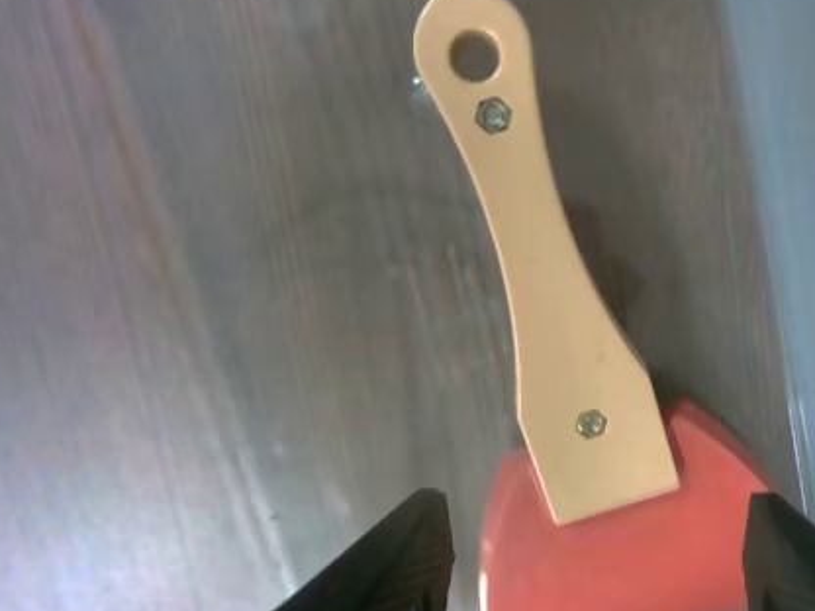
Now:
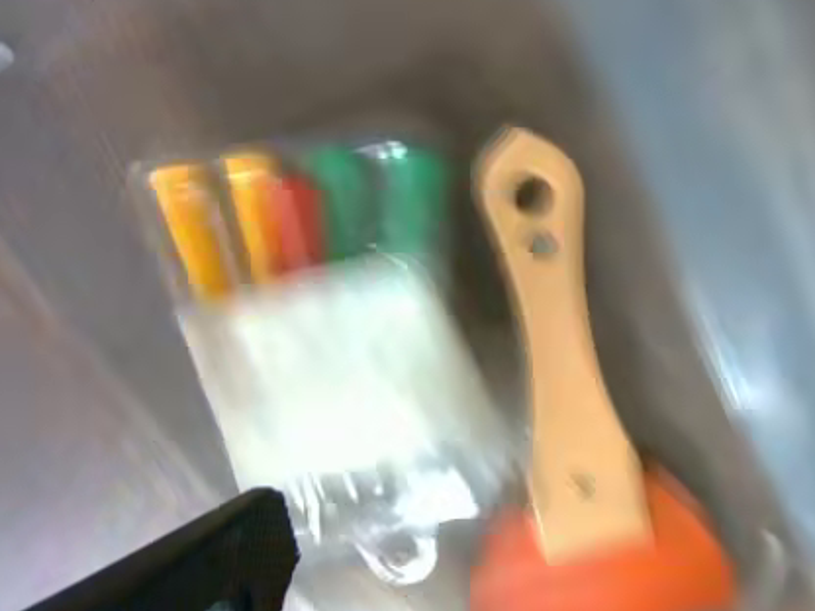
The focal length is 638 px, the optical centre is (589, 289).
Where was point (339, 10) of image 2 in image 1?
out of view
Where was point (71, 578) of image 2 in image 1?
[36, 400]
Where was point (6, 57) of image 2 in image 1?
out of view
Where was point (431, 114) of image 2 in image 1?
out of view
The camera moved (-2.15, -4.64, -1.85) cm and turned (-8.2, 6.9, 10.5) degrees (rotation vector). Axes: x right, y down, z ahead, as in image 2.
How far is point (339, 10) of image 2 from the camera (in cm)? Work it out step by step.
Same point in image 1: out of view, so can't triangulate
Depth by eye ≈ 15.9 cm
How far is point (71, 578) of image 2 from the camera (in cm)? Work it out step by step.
Same point in image 1: (36, 400)
Lens distortion: too large to triangulate
Depth by eye ≈ 18.2 cm
